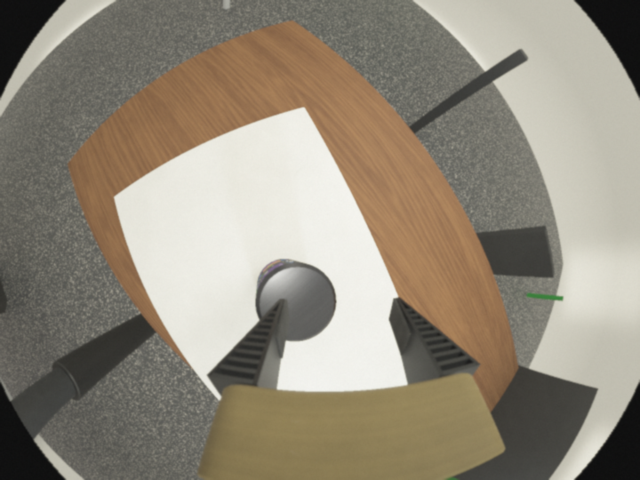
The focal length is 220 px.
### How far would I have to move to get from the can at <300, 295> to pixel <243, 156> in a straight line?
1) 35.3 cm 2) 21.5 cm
2

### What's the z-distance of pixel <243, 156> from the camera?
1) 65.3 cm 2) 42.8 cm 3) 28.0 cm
3

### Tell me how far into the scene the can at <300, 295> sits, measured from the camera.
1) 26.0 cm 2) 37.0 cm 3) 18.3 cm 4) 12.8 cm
3

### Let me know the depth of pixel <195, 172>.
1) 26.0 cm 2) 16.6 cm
1

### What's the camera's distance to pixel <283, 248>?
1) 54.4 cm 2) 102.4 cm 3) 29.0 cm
3

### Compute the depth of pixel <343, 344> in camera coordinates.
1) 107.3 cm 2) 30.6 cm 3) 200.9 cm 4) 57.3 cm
2

